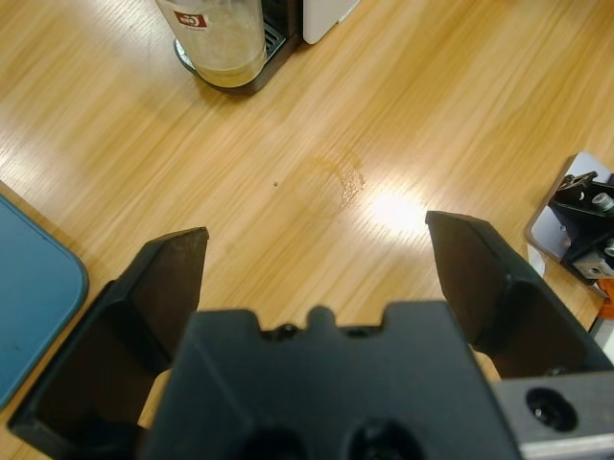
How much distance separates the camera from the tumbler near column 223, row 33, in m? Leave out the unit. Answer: 0.188
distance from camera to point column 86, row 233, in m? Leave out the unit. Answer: 0.251
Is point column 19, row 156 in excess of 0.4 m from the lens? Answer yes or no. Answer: No
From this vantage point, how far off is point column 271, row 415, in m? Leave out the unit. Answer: 0.041
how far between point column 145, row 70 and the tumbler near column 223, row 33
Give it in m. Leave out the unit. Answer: 0.129
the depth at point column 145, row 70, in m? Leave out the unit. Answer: 0.267
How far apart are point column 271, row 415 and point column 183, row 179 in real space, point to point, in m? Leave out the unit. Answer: 0.262
